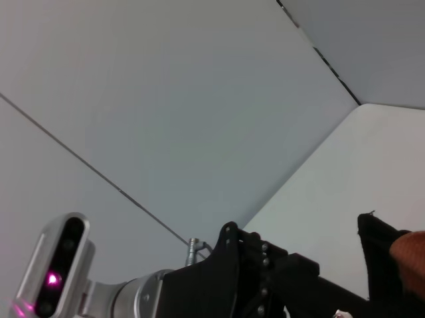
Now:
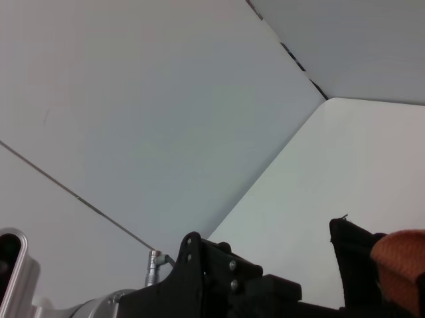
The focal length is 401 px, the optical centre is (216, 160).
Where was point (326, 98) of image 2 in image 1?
[359, 103]
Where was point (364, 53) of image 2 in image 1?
[397, 61]
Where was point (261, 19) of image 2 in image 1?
[298, 27]
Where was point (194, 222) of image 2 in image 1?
[225, 219]
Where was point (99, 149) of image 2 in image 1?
[141, 146]
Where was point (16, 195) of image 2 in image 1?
[66, 186]
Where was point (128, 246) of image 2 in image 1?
[164, 238]
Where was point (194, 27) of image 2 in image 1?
[233, 34]
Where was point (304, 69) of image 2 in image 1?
[337, 75]
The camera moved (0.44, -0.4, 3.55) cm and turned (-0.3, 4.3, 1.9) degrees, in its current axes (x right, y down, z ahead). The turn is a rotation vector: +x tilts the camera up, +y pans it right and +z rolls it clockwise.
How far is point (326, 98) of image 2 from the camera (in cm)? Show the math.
Match in image 1: (359, 103)
Lens distortion: small
Corrected for the turn = (359, 103) rotated by (0.3, -4.3, -1.9) degrees = (324, 98)
Parallax in x = 324 - 326 = -2 px, too small to triangulate
Depth by eye: about 77.5 cm
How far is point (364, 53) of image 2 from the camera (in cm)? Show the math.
Match in image 1: (397, 61)
Lens distortion: small
Corrected for the turn = (397, 61) rotated by (0.3, -4.3, -1.9) degrees = (359, 56)
Parallax in x = 359 - 364 = -5 px, too small to triangulate
Depth by eye: about 57.2 cm
